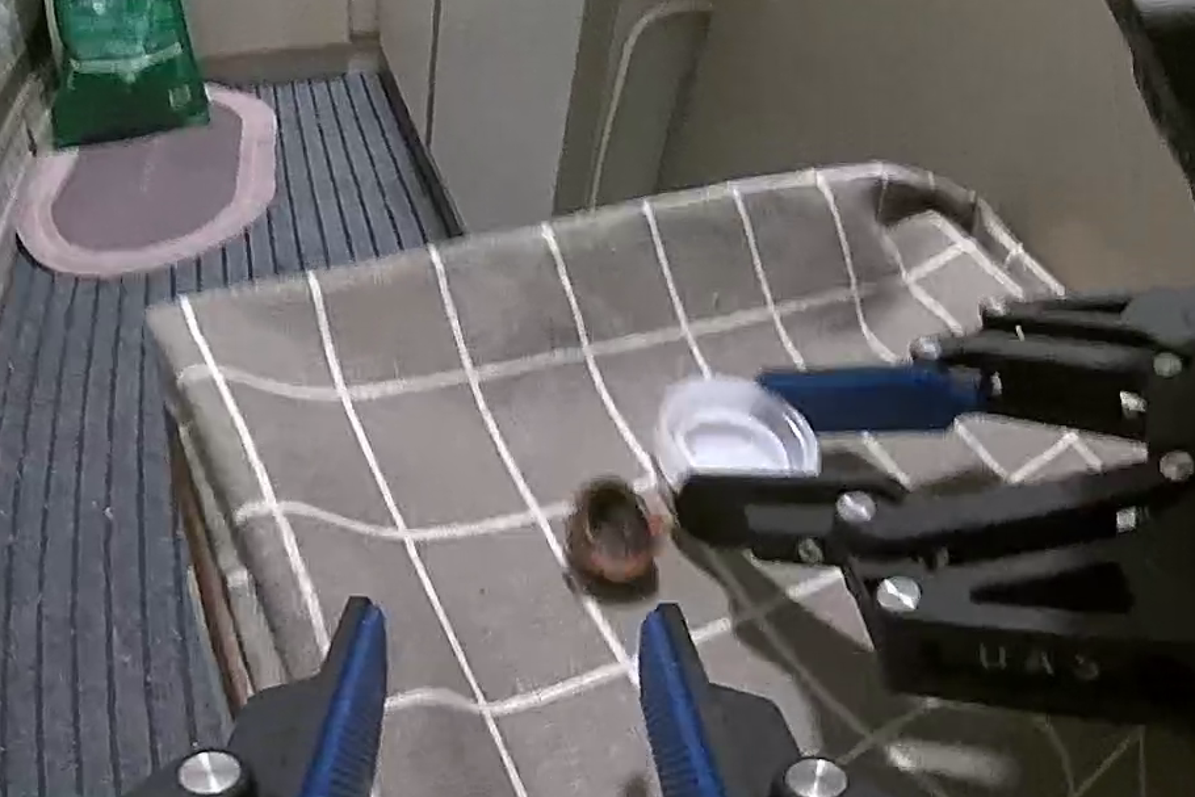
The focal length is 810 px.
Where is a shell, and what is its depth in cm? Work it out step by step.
Position in the image: (620, 537)
Edges: (603, 590), (624, 482)
Size in the image = √((624 - 603)² + (590 - 482)²) = 110 px
True size ≈ 2.4 cm
Distance from the camera = focal length × true size / size in the image = 810 × 2.4 / 110 = 17.7 cm
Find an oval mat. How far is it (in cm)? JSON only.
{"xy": [141, 193], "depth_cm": 103.5}
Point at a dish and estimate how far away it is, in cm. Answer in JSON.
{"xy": [718, 432], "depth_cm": 19.4}
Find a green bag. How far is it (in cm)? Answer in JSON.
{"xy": [128, 9], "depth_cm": 102.1}
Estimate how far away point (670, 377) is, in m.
0.212
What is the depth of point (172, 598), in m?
0.627
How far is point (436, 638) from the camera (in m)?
0.141
